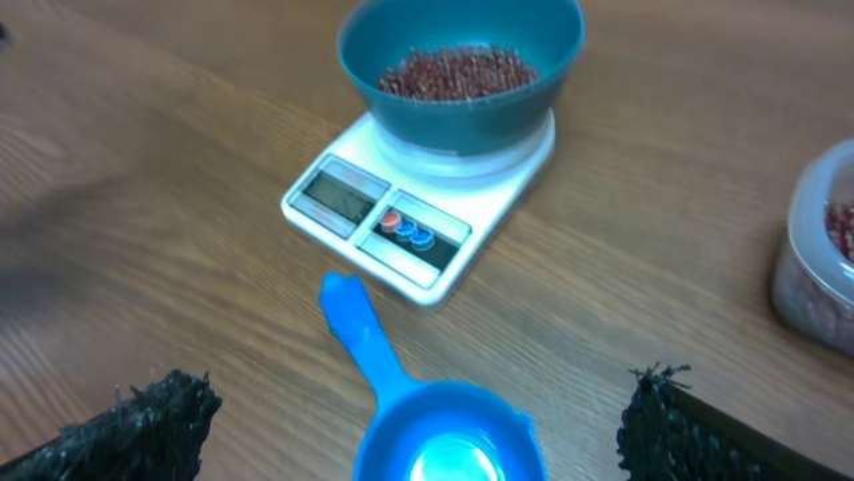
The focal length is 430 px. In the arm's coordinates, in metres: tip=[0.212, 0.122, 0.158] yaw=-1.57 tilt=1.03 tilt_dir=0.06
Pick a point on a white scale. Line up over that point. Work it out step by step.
White scale: pixel (404, 206)
Spot straight below the gripper: (450, 478)
Error right in the image ~ -0.028 m
Error up in the image ~ 0.173 m
Image right, in the arm's axes = (cos(yaw), sin(yaw)) = (cos(-1.57), sin(-1.57)) = (0.001, -1.000)
Image up, in the arm's axes = (-sin(yaw), cos(yaw)) = (1.000, 0.001)
Move = error right * image right + error up * image up = -0.028 * (0.001, -1.000) + 0.173 * (1.000, 0.001) = (0.173, 0.028) m
Target = tip + move = (0.212, 0.122) + (0.173, 0.028) = (0.385, 0.150) m
Distance to move = sqrt(0.173**2 + 0.028**2) = 0.175 m
Lined up to begin with (within 0.02 m)? 0.175 >= 0.02, so no
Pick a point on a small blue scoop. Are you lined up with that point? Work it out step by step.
Small blue scoop: pixel (449, 434)
Spot straight below the gripper: (450, 478)
Error right in the image ~ 0.001 m
Error up in the image ~ 0.018 m
Image right, in the arm's axes = (cos(yaw), sin(yaw)) = (cos(-1.57), sin(-1.57)) = (0.001, -1.000)
Image up, in the arm's axes = (-sin(yaw), cos(yaw)) = (1.000, 0.001)
Move = error right * image right + error up * image up = 0.001 * (0.001, -1.000) + 0.018 * (1.000, 0.001) = (0.018, -0.001) m
Target = tip + move = (0.212, 0.122) + (0.018, -0.001) = (0.230, 0.121) m
Distance to move = sqrt(0.018**2 + (-0.001)**2) = 0.018 m
Lined up (within 0.02 m)? 0.018 < 0.02, so yes
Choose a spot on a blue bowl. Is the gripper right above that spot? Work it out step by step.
Blue bowl: pixel (467, 127)
Spot straight below the gripper: (450, 478)
Error right in the image ~ 0.018 m
Error up in the image ~ 0.183 m
Image right, in the arm's axes = (cos(yaw), sin(yaw)) = (cos(-1.57), sin(-1.57)) = (0.001, -1.000)
Image up, in the arm's axes = (-sin(yaw), cos(yaw)) = (1.000, 0.001)
Move = error right * image right + error up * image up = 0.018 * (0.001, -1.000) + 0.183 * (1.000, 0.001) = (0.183, -0.018) m
Target = tip + move = (0.212, 0.122) + (0.183, -0.018) = (0.395, 0.104) m
Distance to move = sqrt(0.183**2 + (-0.018)**2) = 0.184 m
Lined up (within 0.02 m)? 0.184 >= 0.02, so no
